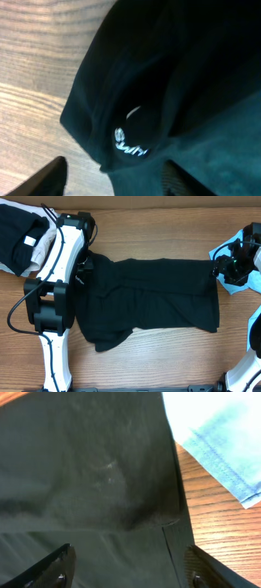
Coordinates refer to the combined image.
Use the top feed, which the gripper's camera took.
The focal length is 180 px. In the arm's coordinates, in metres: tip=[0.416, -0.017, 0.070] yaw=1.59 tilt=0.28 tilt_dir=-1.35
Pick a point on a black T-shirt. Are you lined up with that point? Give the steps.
Black T-shirt: at (216, 84)
Going straight down, the gripper lands at: (135, 110)
Gap right in the picture ≈ 0.055 m
Gap up in the picture ≈ 0.025 m
Picture right, in the arm's axes = (cos(yaw), sin(yaw)) = (cos(1.59), sin(1.59)) = (-0.019, 1.000)
Picture up, in the arm's axes = (-sin(yaw), cos(yaw)) = (-1.000, -0.019)
Move = gap right × picture right + gap up × picture up = 0.055 × (-0.019, 1.000) + 0.025 × (-1.000, -0.019) = (-0.026, 0.055) m
Target = tip + move = (0.416, -0.017) + (-0.026, 0.055) = (0.390, 0.038) m
Distance to move = √((-0.026)² + 0.055²) = 0.061 m
Lined up (within 0.02 m)? 0.061 ≥ 0.02, so no
